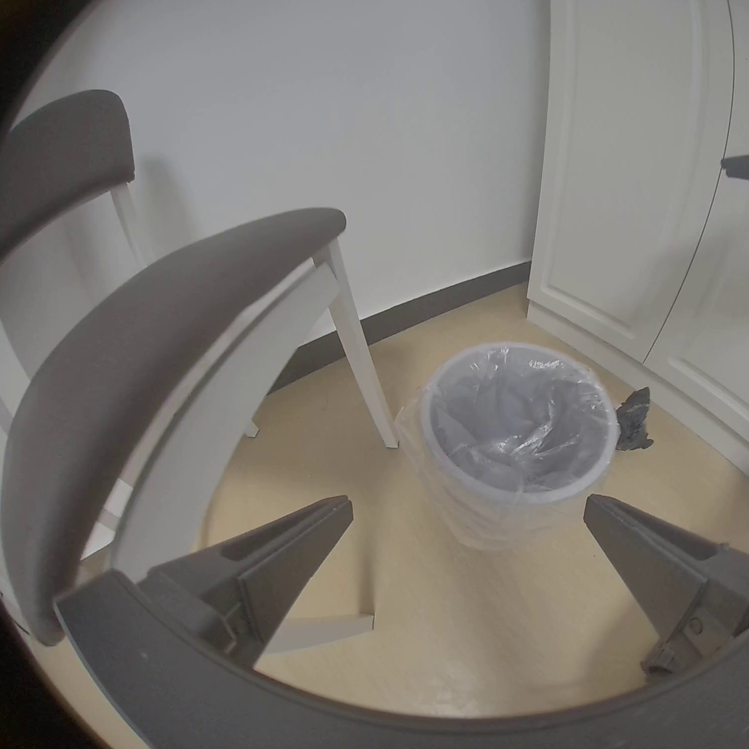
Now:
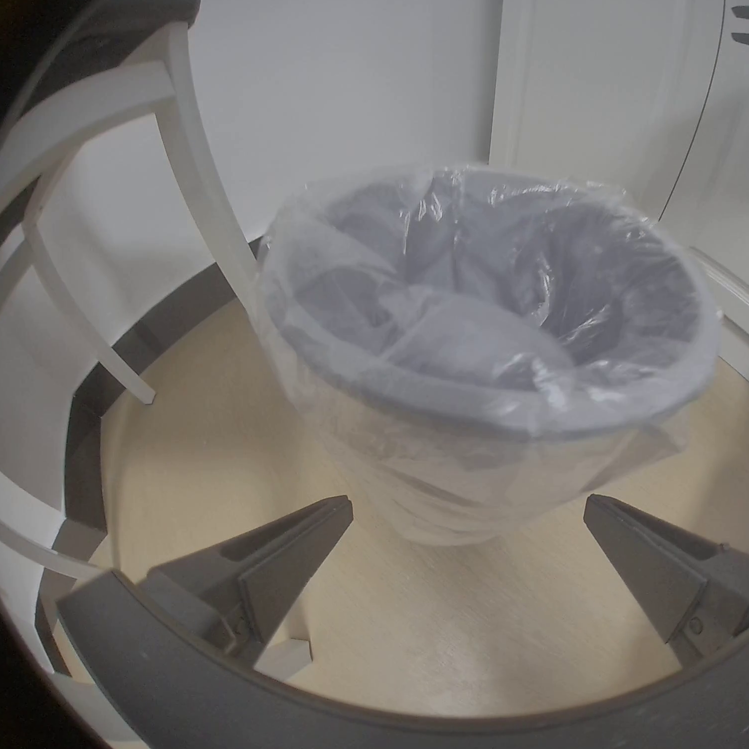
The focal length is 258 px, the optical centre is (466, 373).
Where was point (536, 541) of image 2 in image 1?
[531, 568]
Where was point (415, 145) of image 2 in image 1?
[473, 255]
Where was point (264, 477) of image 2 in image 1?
[358, 507]
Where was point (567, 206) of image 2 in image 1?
[563, 376]
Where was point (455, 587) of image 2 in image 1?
[476, 589]
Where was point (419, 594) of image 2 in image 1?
[454, 590]
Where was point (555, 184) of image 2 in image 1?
[559, 359]
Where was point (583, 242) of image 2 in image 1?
[569, 399]
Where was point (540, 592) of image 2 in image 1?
[530, 600]
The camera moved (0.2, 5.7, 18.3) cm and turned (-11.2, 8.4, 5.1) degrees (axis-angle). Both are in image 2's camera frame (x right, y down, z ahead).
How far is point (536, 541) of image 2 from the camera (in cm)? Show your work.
Match in image 1: (531, 568)
Lens distortion: too large to triangulate
Depth by eye ≈ 23.5 cm
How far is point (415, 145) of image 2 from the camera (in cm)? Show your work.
Match in image 1: (473, 255)
Lens distortion: too large to triangulate
Depth by eye ≈ 53.7 cm
